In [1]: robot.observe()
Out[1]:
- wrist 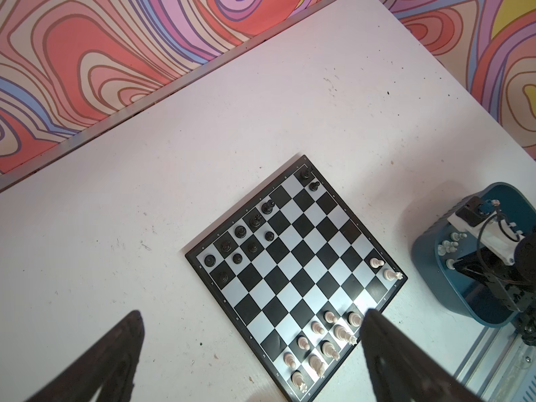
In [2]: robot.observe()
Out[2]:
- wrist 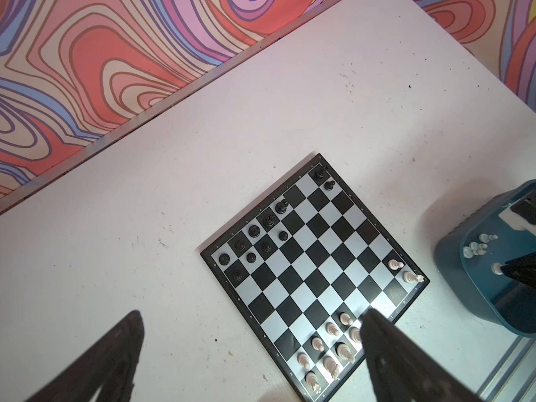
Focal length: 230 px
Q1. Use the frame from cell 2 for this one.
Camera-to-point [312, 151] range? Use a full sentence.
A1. Point [312, 151] lies at roughly 45.8cm from the camera.

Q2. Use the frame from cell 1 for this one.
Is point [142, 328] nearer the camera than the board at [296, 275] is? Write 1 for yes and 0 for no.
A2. 1

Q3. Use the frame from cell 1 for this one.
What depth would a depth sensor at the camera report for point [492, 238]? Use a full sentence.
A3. The camera is separated from point [492, 238] by 36.0cm.

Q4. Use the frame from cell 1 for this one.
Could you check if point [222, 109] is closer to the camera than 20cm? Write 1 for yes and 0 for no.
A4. 0

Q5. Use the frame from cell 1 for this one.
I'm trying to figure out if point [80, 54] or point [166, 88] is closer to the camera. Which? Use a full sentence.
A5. For point [80, 54] versus point [166, 88], closer to the camera is point [80, 54].

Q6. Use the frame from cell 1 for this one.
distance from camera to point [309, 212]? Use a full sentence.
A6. Measured from the camera, point [309, 212] is 41.9cm away.

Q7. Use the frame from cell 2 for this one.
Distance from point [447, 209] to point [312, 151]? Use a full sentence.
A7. Taking depth into account, point [312, 151] and point [447, 209] are 28.3cm apart.

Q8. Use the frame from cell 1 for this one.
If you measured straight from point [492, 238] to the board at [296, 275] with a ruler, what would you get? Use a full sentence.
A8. The board at [296, 275] lies at a distance from point [492, 238] of about 29.2cm.

